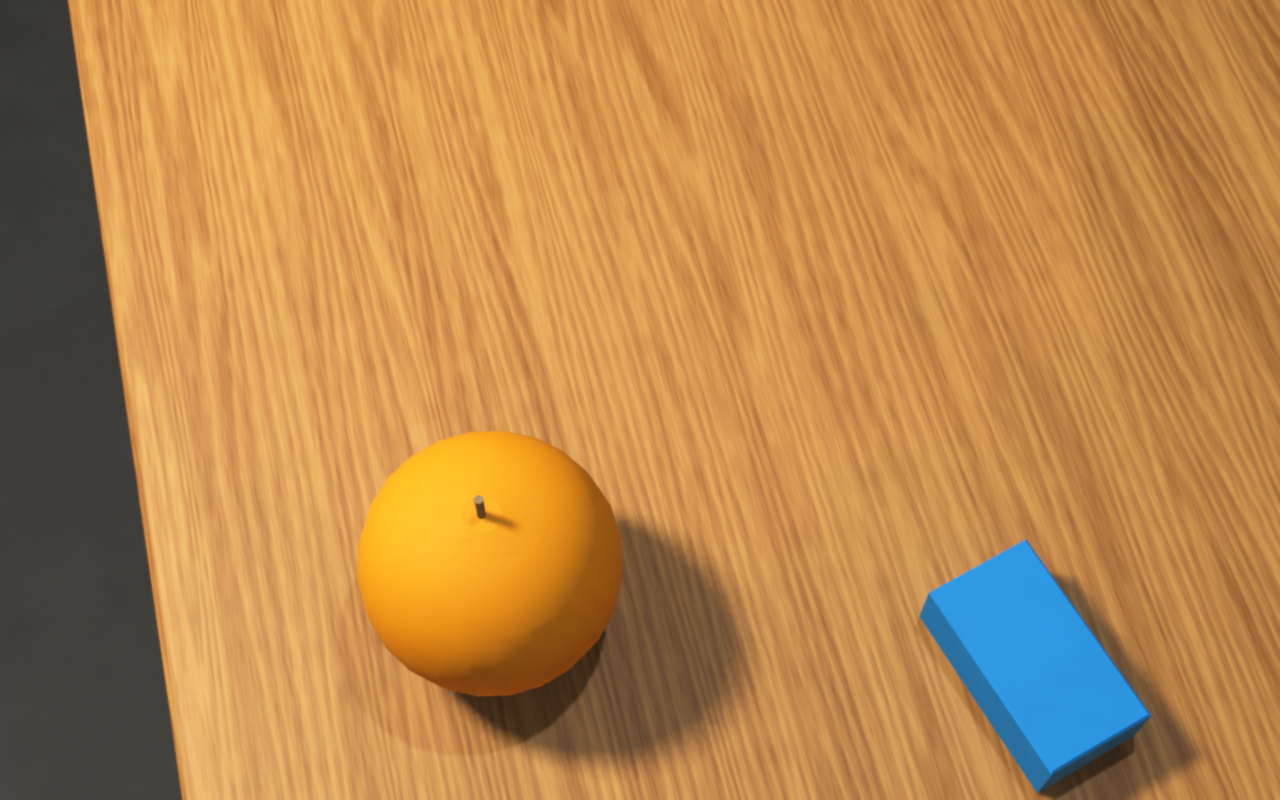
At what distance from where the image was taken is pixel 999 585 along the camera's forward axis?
52.4 centimetres

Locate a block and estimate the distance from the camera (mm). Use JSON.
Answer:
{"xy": [1033, 665], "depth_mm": 513}

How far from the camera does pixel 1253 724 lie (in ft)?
1.730

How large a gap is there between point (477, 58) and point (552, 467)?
199 mm

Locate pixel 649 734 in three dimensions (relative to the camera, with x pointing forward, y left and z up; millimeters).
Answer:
(526, -3, -97)

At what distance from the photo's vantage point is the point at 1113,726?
0.505 metres

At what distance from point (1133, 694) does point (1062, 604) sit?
0.105 ft

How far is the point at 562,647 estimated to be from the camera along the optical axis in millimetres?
490

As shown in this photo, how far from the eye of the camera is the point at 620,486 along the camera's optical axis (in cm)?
56.1

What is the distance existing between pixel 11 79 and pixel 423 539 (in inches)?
43.27

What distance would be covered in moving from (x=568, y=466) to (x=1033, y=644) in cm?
14.3

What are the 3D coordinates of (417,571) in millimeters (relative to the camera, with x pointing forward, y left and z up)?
(480, 59, -46)

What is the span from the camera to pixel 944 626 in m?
0.524

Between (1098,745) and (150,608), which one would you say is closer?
(1098,745)

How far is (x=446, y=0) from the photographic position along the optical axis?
0.647 m

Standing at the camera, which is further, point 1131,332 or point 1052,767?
point 1131,332

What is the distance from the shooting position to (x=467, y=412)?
0.573 m

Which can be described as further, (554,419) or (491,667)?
(554,419)
